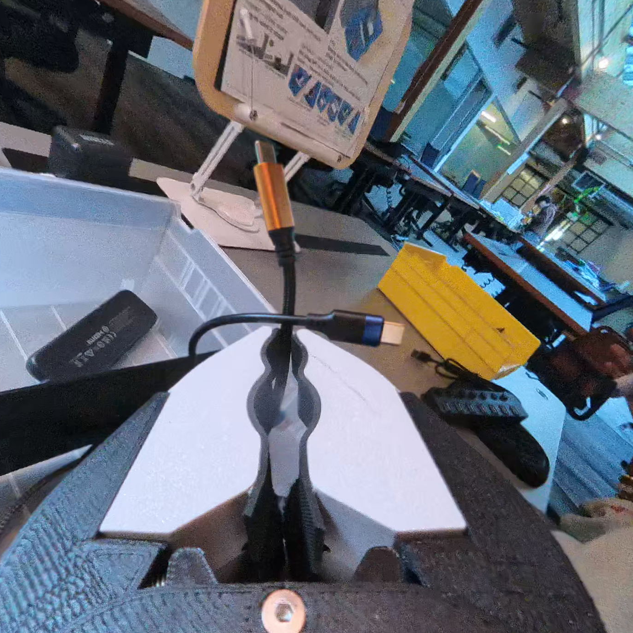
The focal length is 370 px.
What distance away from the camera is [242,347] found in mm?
111

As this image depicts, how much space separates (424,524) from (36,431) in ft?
0.640

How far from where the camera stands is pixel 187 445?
75 millimetres

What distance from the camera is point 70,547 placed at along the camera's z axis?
0.175ft

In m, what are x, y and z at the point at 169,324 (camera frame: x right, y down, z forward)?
(-0.135, 0.009, 0.324)

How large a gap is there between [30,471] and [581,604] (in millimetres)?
248

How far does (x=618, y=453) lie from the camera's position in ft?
11.244

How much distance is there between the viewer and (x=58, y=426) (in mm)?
180

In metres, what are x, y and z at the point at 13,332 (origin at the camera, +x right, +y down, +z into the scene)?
(-0.217, 0.013, 0.246)

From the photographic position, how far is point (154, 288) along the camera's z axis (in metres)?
0.330

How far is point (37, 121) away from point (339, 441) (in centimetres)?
246.6

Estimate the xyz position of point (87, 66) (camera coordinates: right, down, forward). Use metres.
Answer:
(-1.869, -1.983, 3.099)

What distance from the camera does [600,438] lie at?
3.454 meters

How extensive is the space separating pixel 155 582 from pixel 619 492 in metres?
0.727

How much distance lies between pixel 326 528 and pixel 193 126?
13.309 feet

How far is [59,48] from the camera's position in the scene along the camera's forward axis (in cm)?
153.7

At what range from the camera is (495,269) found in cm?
208.4

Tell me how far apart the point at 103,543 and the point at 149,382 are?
0.549ft
